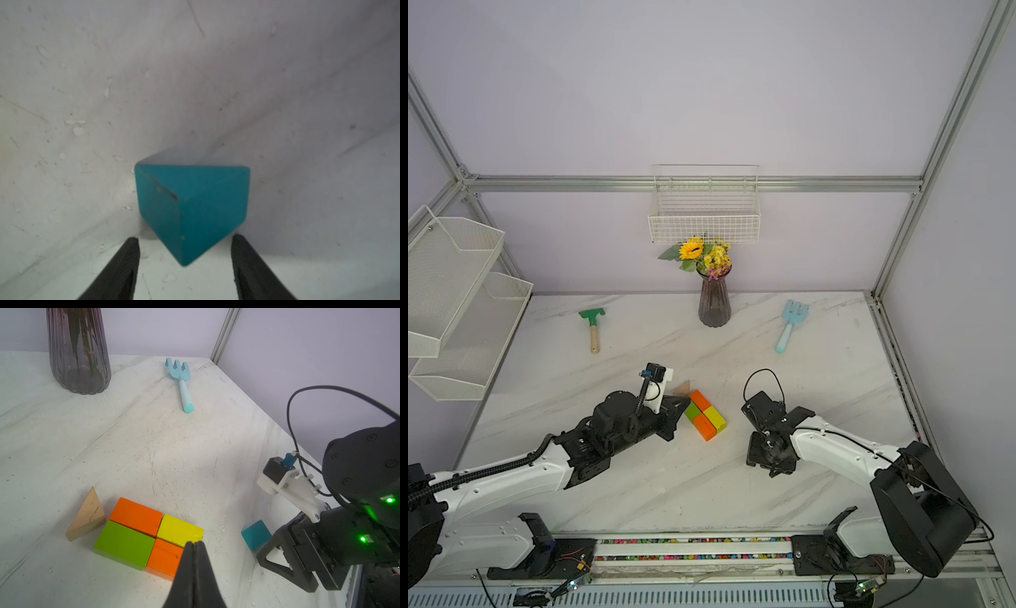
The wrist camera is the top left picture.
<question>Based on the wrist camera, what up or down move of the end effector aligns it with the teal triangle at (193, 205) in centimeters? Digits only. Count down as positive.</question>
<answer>-4.2</answer>
